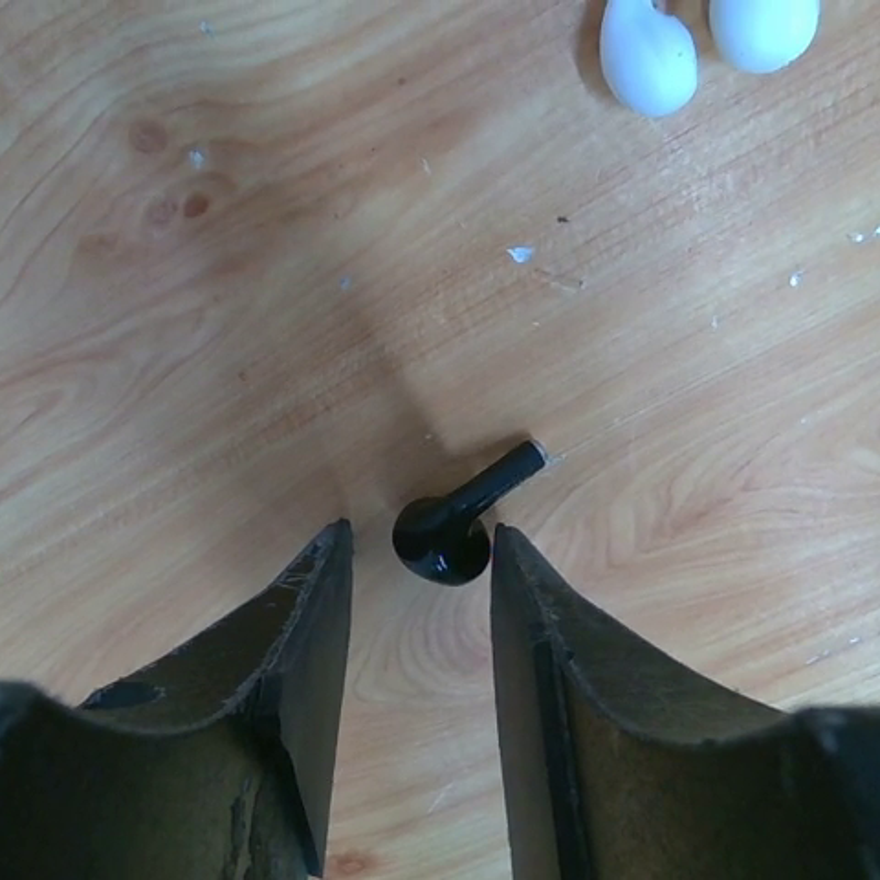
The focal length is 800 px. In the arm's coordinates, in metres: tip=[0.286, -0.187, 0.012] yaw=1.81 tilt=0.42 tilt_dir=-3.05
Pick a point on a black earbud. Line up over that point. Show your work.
Black earbud: pixel (439, 530)
Going straight down, the gripper lands at: (421, 540)
Gap right in the image ≈ 0.003 m
Gap up in the image ≈ 0.003 m
Image right, in the arm's axes = (cos(yaw), sin(yaw)) = (cos(1.81), sin(1.81)) = (-0.237, 0.972)
Image up, in the arm's axes = (-sin(yaw), cos(yaw)) = (-0.972, -0.237)
Move = gap right × image right + gap up × image up = 0.003 × (-0.237, 0.972) + 0.003 × (-0.972, -0.237) = (-0.004, 0.002) m
New position = tip + move = (0.286, -0.187) + (-0.004, 0.002) = (0.282, -0.185) m
Distance to move = √((-0.004)² + 0.002²) = 0.004 m
Lined up already (within 0.02 m)? 0.004 < 0.02, so yes
